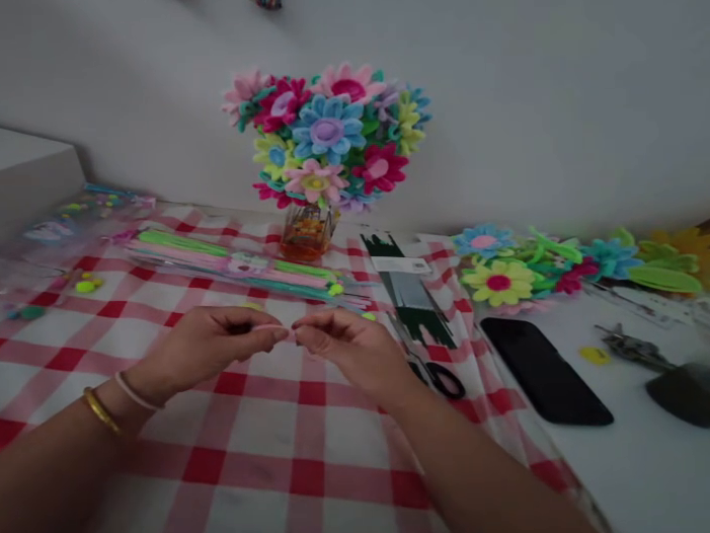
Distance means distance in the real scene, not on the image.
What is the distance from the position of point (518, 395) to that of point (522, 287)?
0.18 meters

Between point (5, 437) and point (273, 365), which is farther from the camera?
point (273, 365)

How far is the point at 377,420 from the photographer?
0.32m

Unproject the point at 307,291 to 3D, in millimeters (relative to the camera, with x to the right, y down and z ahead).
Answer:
(-70, 47, 445)

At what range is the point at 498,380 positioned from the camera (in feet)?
1.39

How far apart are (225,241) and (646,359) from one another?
0.67 metres

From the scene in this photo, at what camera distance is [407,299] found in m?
0.52

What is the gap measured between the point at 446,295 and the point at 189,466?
1.470 feet

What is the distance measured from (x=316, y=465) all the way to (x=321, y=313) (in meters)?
0.17

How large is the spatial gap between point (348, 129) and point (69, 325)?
417 mm

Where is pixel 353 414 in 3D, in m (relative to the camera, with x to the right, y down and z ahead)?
(-0.005, 0.194, 0.323)

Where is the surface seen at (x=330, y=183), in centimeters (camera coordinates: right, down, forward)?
(-3.2, -13.5, 38.5)

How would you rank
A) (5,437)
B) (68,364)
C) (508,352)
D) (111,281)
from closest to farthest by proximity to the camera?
1. (5,437)
2. (68,364)
3. (111,281)
4. (508,352)

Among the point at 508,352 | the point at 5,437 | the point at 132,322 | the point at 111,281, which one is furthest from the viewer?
the point at 508,352

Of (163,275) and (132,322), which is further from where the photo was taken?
(163,275)

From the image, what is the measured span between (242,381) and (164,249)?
0.27 metres

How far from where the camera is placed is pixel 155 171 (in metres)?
0.53

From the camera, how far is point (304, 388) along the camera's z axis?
332 mm

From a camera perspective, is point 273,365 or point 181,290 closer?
point 273,365

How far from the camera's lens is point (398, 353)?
0.28 m

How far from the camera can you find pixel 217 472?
9.58 inches

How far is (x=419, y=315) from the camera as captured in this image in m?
0.50

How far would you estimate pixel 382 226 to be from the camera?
74.9 centimetres
